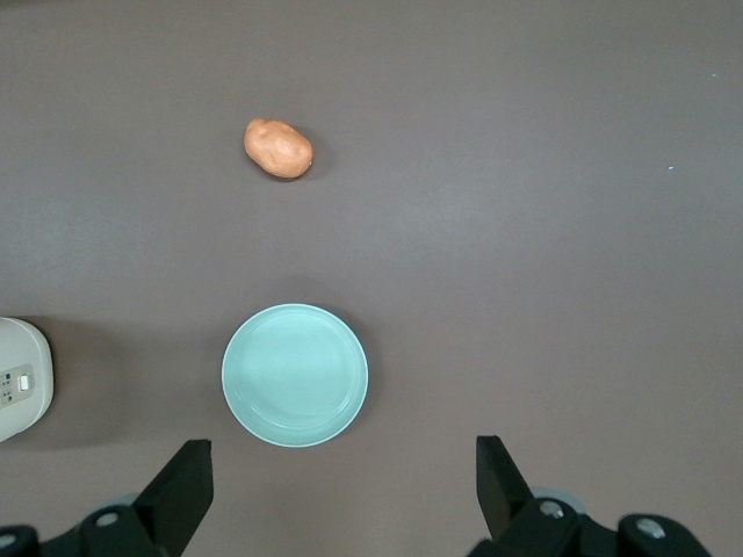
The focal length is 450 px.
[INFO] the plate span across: 0.197 m
